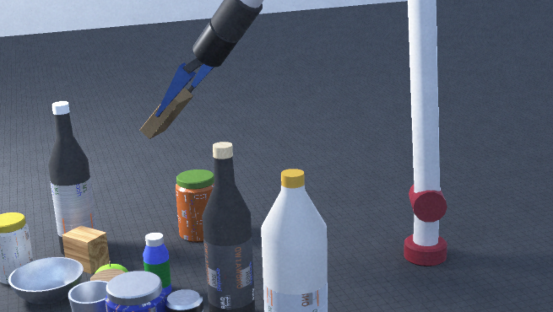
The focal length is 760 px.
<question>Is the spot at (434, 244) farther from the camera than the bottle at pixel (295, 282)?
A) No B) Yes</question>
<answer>B) Yes</answer>
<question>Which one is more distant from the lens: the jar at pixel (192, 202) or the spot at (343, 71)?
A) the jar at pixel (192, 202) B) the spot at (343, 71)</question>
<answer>B) the spot at (343, 71)</answer>
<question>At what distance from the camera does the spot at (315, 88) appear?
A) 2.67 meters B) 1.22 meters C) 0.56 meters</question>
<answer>A) 2.67 meters</answer>
